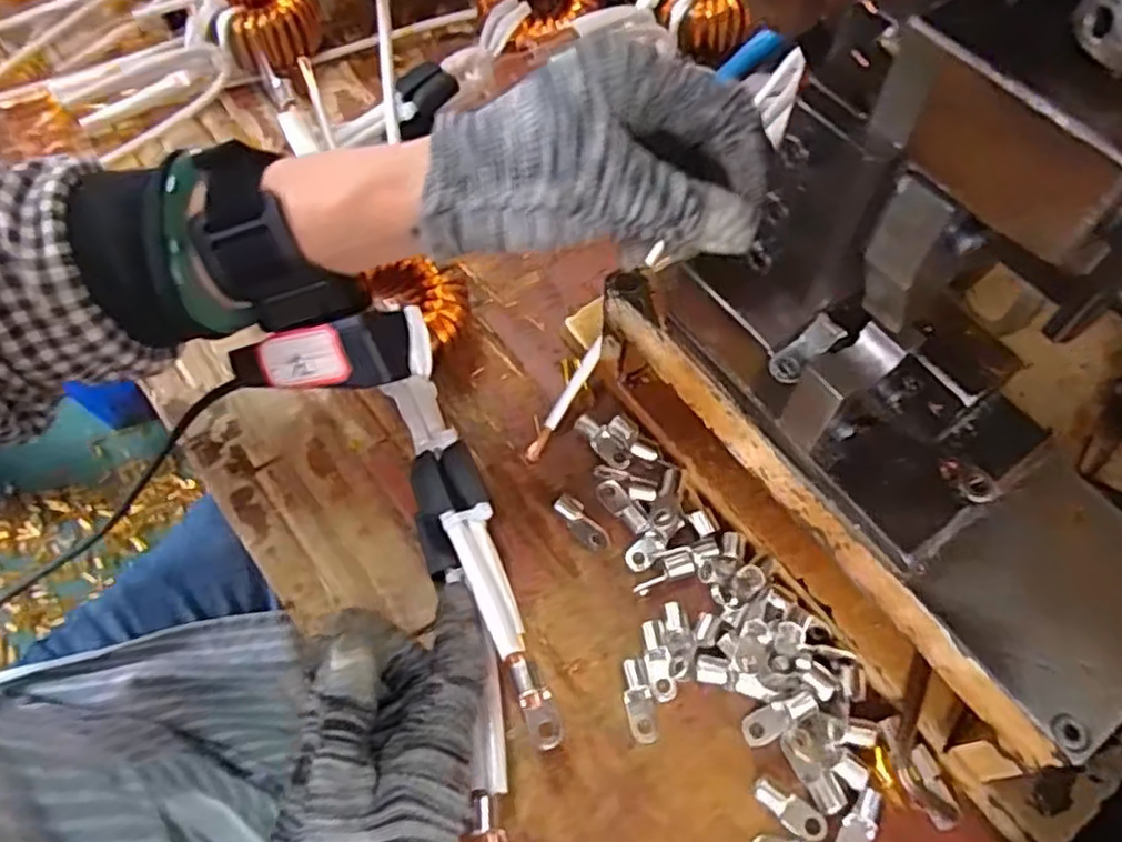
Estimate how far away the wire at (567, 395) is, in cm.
39.3
